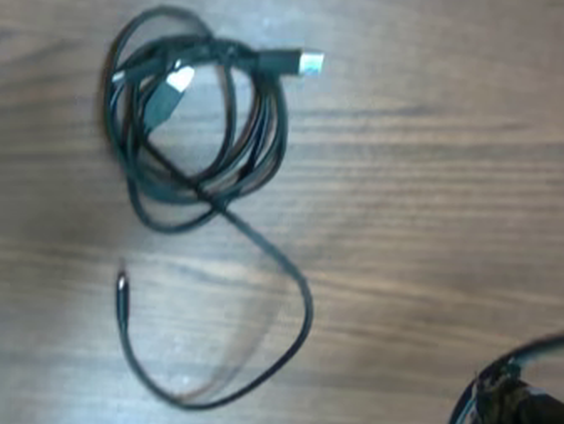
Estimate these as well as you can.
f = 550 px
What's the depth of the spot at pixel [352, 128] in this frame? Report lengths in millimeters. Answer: 357 mm.
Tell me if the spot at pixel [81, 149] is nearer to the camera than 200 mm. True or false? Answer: False.
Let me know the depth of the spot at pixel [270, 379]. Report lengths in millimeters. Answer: 377 mm.
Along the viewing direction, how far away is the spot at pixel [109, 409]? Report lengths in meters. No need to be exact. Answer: 0.35 m.
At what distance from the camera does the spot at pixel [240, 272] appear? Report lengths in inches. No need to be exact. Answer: 14 in.
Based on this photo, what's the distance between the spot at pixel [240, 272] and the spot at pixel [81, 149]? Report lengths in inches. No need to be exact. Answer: 5 in.
